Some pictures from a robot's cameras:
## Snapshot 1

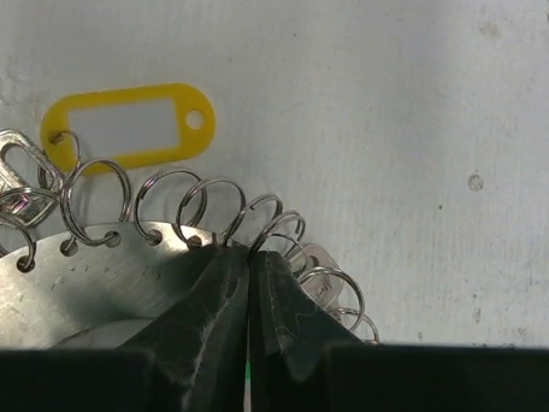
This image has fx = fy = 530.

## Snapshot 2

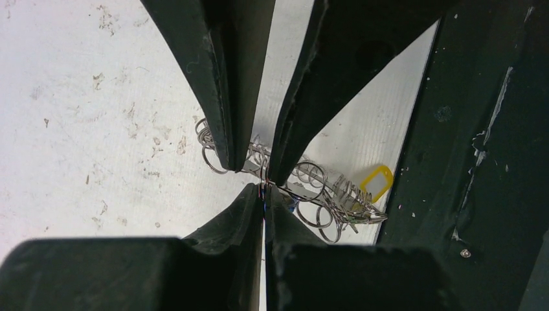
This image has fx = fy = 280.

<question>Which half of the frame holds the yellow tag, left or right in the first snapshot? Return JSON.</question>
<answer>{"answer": "left"}</answer>
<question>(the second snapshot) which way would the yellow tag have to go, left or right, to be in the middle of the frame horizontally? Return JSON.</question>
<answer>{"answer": "left"}</answer>
